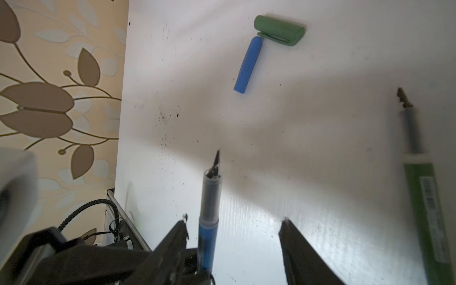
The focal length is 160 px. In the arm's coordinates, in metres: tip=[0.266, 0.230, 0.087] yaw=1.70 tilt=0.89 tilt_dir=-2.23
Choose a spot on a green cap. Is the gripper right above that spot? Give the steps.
Green cap: pixel (278, 30)
Spot straight below the gripper: (285, 202)
Error right in the picture ≈ 0.007 m (as if seen from straight overhead; perspective puts the point's pixel left of the landing spot)
Error up in the picture ≈ 0.154 m
Picture right, in the arm's axes = (cos(yaw), sin(yaw)) = (cos(1.70), sin(1.70)) = (-0.129, 0.992)
Picture up, in the arm's axes = (-sin(yaw), cos(yaw)) = (-0.992, -0.129)
Move = error right × picture right + error up × picture up = 0.007 × (-0.129, 0.992) + 0.154 × (-0.992, -0.129) = (-0.154, -0.013) m
Target = tip + move = (0.266, 0.230) + (-0.154, -0.013) = (0.112, 0.217) m
Length of the move = √((-0.154)² + (-0.013)²) = 0.155 m
Lined up (within 0.02 m)? 0.155 ≥ 0.02, so no
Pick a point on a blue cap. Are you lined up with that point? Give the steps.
Blue cap: pixel (247, 64)
Spot straight below the gripper: (285, 202)
Error right in the picture ≈ -0.033 m
Error up in the picture ≈ 0.137 m
Picture right, in the arm's axes = (cos(yaw), sin(yaw)) = (cos(1.70), sin(1.70)) = (-0.129, 0.992)
Picture up, in the arm's axes = (-sin(yaw), cos(yaw)) = (-0.992, -0.129)
Move = error right × picture right + error up × picture up = -0.033 × (-0.129, 0.992) + 0.137 × (-0.992, -0.129) = (-0.132, -0.050) m
Target = tip + move = (0.266, 0.230) + (-0.132, -0.050) = (0.134, 0.180) m
Length of the move = √((-0.132)² + (-0.050)²) = 0.141 m
Lined up (within 0.02 m)? 0.141 ≥ 0.02, so no
